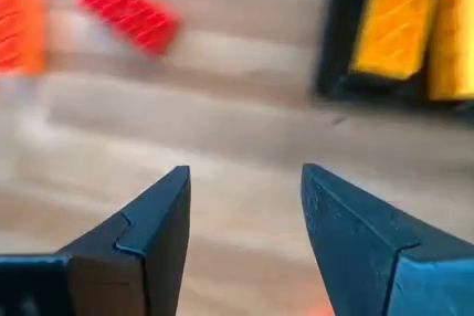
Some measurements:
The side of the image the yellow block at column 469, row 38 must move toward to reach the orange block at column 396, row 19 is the left.
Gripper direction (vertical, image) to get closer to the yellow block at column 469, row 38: up.
